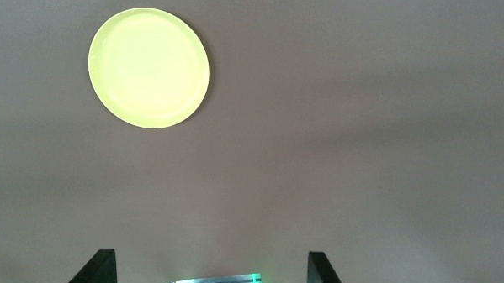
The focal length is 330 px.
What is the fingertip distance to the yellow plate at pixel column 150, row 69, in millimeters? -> 406 mm.
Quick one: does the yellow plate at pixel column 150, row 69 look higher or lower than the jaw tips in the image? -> Higher.
